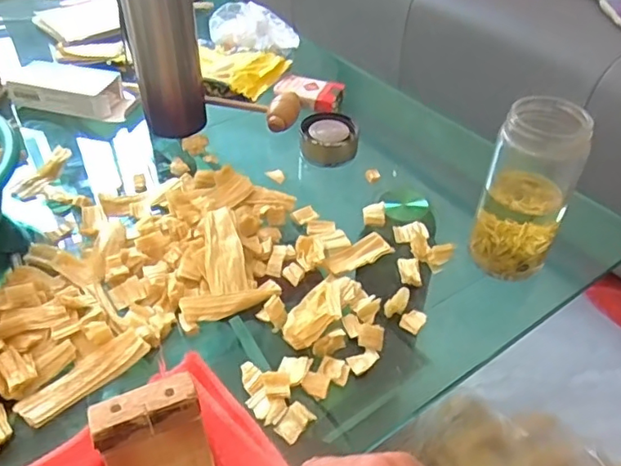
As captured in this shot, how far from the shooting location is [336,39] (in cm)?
135.7

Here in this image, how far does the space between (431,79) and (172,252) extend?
0.744 m

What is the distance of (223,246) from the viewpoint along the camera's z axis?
1.620 feet

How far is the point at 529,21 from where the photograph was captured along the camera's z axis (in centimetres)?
96.0

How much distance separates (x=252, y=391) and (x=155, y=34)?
0.403 meters

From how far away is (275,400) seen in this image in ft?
1.329

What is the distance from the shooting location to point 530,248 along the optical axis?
483 mm

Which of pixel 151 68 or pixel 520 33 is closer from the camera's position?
pixel 151 68

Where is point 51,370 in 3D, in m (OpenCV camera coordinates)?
(-0.197, 0.105, 0.420)

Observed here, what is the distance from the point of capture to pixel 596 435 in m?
0.856

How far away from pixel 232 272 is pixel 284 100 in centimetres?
28.1

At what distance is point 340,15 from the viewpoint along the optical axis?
1.297 metres

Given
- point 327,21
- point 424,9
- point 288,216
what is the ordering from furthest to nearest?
1. point 327,21
2. point 424,9
3. point 288,216

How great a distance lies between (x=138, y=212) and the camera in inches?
22.09

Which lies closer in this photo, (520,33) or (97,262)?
(97,262)

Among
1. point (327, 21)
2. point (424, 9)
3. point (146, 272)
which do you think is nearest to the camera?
point (146, 272)

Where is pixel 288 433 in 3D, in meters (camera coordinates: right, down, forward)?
(-0.015, 0.141, 0.389)

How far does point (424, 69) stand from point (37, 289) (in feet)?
2.760

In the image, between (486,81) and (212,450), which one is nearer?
(212,450)

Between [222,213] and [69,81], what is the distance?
1.163 ft

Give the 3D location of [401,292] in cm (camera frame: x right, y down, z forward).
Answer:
(7.7, 5.0, 46.7)

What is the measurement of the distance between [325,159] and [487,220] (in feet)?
0.698

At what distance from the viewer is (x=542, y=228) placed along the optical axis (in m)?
0.486
